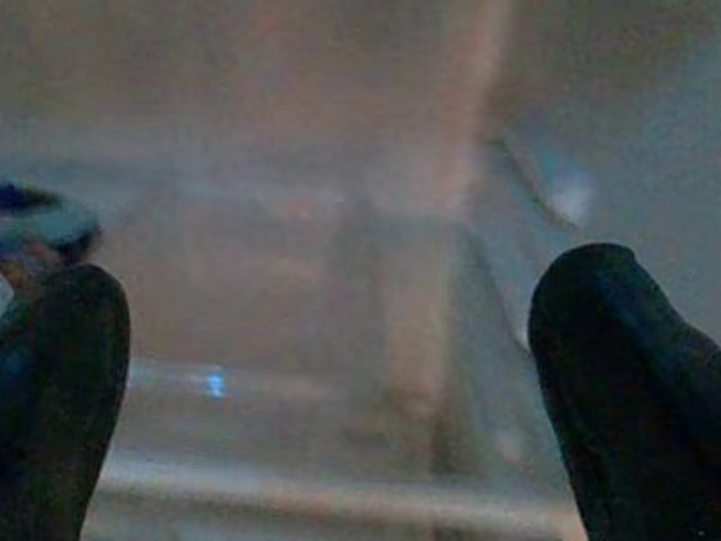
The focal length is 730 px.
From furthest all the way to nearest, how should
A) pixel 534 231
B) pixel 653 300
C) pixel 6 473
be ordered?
1. pixel 534 231
2. pixel 653 300
3. pixel 6 473

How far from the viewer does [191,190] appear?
41.4 centimetres

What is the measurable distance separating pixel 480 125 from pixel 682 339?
0.327 m

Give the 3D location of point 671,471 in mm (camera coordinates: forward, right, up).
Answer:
(73, 29, -19)

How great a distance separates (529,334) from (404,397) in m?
0.355

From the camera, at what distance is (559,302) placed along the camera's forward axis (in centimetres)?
9.6

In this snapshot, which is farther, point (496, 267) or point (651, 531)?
point (496, 267)

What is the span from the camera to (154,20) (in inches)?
14.80

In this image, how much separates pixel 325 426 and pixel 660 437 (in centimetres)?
37.1

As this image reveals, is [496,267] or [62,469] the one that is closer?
[62,469]

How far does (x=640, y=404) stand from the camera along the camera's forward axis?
7.7 cm

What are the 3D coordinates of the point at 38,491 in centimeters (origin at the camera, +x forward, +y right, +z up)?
(6.6, -3.1, -2.1)

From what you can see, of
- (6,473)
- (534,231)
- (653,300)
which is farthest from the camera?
(534,231)

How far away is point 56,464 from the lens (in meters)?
0.070

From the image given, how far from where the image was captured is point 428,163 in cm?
40.4

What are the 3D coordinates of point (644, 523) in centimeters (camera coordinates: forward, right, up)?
(7.6, 2.8, -2.6)

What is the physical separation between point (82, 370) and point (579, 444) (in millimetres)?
59

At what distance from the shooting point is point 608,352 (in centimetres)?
8.4

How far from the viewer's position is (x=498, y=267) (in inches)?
13.95

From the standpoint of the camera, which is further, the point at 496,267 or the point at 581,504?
the point at 496,267

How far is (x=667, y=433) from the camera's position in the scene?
0.241ft

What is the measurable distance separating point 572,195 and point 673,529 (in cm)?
22.3
